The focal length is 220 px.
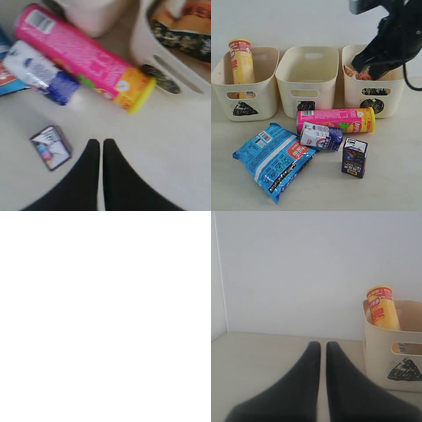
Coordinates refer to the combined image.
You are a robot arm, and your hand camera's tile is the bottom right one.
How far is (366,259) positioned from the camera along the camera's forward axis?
62.1cm

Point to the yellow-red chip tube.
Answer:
(383, 309)

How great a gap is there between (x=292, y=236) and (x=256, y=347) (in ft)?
1.172

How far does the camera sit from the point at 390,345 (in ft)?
1.399

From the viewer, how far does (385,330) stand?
0.415m

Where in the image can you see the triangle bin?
[379,356]

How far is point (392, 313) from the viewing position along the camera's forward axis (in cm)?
52.1

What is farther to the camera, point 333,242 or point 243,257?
point 243,257

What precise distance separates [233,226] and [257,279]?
0.174 meters

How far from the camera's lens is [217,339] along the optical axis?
2.459 feet

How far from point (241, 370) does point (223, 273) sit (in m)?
0.347

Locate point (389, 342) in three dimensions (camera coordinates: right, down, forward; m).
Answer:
(0.143, 0.051, 0.424)

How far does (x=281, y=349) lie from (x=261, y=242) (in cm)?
33.3

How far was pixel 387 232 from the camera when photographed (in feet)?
1.918

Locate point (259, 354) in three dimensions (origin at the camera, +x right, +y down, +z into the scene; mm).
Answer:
(-165, 109, 644)

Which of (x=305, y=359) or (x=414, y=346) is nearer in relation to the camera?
(x=305, y=359)

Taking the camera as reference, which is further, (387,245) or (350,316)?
(350,316)

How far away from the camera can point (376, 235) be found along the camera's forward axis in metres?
0.593

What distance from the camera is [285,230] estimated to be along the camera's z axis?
2.094 feet
